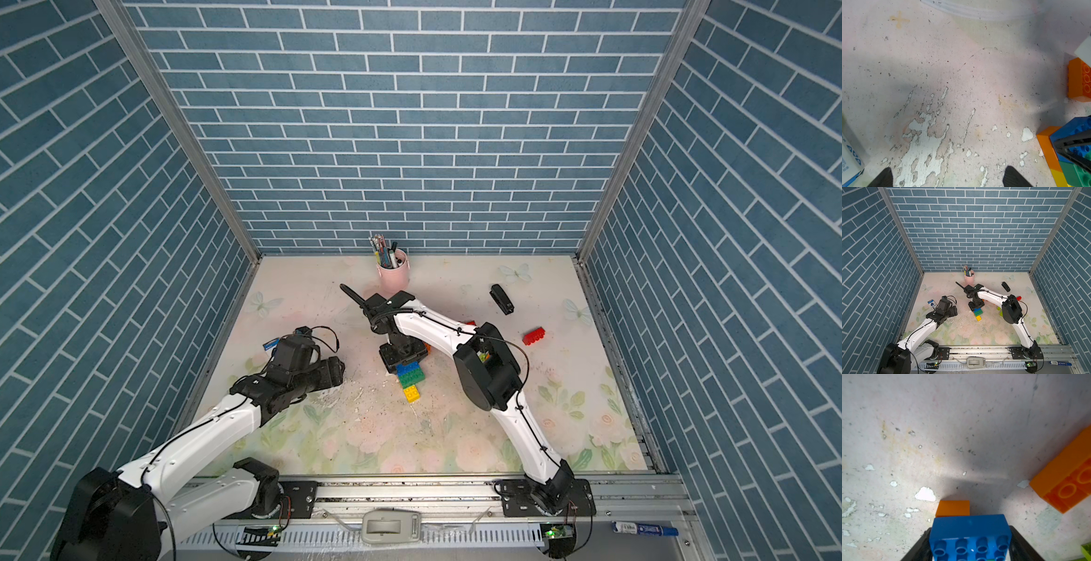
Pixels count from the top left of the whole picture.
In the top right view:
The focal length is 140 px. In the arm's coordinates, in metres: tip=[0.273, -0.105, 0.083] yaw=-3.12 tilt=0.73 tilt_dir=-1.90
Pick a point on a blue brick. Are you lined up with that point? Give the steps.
Blue brick: pixel (1072, 128)
Spot straight below the gripper: (929, 147)
Error right in the picture ≈ 0.177 m
Error up in the picture ≈ 0.019 m
Picture right, in the arm's axes = (cos(yaw), sin(yaw)) = (cos(-3.12), sin(-3.12)) = (-1.000, -0.022)
Picture up, in the arm's axes = (-sin(yaw), cos(yaw)) = (0.022, -1.000)
Move = error right × picture right + error up × picture up = 0.177 × (-1.000, -0.022) + 0.019 × (0.022, -1.000) = (-0.177, -0.023) m
New position = tip + move = (0.273, -0.105) + (-0.177, -0.023) = (0.096, -0.128) m
Distance to move = √((-0.177)² + (-0.023)²) = 0.178 m
Lined up (within 0.02 m)? 0.178 ≥ 0.02, so no
